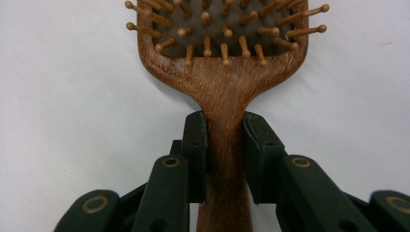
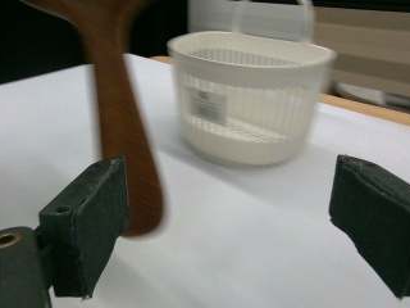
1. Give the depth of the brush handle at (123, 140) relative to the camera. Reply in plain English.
13.9 centimeters.
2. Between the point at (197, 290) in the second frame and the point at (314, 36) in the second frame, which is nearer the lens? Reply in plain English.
The nearer one is the point at (197, 290) in the second frame.
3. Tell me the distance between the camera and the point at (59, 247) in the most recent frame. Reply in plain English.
Roughly 6.4 centimeters.
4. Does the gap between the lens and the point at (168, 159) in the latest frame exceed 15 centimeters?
yes
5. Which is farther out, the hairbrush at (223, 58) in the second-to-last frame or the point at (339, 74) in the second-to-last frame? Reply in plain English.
The point at (339, 74) in the second-to-last frame, I'd say.
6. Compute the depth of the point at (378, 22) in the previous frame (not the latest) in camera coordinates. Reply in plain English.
About 11.4 centimeters from the camera.
